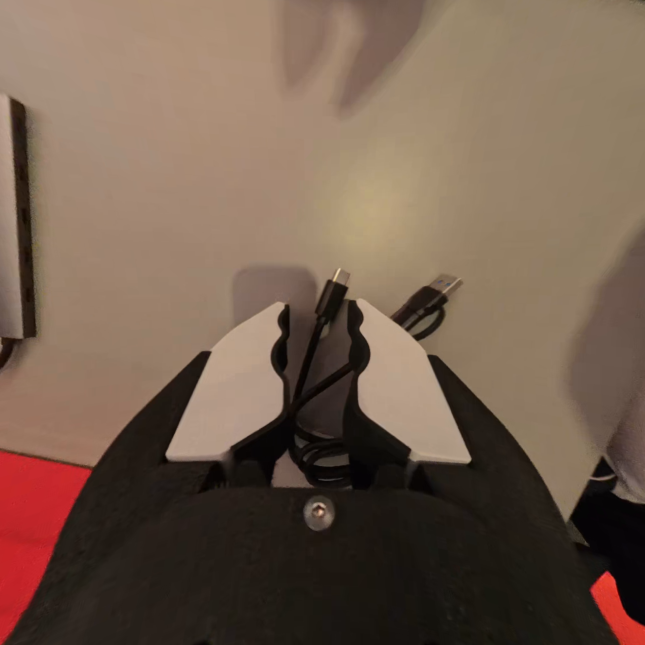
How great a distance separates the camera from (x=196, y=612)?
38 mm

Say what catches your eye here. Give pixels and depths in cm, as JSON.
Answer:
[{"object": "blue insert", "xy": [441, 284], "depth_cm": 14.7}, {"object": "small silver usb-c plug", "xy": [333, 292], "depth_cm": 14.7}, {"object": "red plastic bin", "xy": [31, 495], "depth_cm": 15.1}, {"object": "pale grey table", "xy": [174, 209], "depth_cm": 14.5}]

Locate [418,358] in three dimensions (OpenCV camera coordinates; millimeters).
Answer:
(33, 12, 92)

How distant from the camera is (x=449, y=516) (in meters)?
0.049

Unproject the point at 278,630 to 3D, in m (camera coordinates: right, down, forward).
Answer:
(-0.006, 0.042, 0.037)

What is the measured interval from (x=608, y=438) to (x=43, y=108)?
0.373 meters

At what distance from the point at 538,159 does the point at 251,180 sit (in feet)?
0.486

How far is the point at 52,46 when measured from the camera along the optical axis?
0.128m

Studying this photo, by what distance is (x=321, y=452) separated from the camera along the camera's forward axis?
163 mm

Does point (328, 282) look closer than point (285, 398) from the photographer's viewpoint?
No

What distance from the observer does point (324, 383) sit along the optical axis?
15.3 centimetres

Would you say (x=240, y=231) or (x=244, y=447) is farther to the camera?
(x=240, y=231)

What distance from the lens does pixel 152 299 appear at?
155 millimetres

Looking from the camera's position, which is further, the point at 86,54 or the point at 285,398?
the point at 86,54

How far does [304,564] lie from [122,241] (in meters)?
0.171

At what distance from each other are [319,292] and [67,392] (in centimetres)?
16.9

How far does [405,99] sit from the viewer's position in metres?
0.133

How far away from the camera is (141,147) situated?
13.8 centimetres
